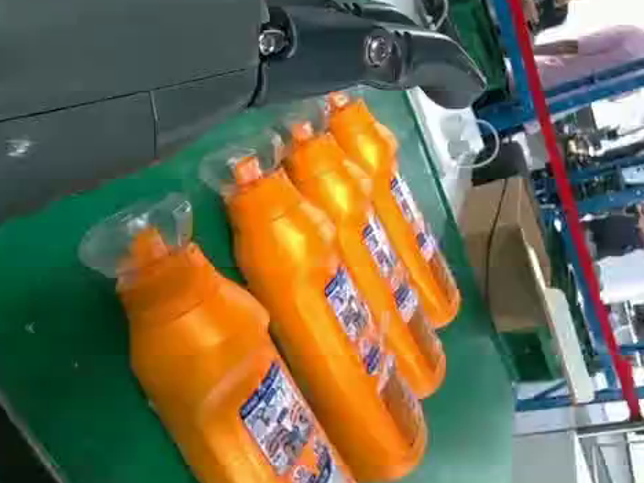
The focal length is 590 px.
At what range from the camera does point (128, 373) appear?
0.328m

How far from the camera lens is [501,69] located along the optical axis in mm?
2316

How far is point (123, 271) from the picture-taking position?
311 mm

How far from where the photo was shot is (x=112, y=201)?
1.156ft

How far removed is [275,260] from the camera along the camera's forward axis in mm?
420

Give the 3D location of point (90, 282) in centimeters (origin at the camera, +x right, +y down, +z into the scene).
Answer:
(-12.5, 2.2, 32.1)

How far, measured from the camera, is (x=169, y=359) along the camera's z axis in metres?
0.312

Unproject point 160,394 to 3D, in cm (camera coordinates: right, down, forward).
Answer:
(-8.6, 8.1, 31.7)

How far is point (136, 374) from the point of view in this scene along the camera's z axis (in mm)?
323

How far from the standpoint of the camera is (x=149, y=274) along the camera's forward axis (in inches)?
12.31

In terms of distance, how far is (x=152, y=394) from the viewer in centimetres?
32.2
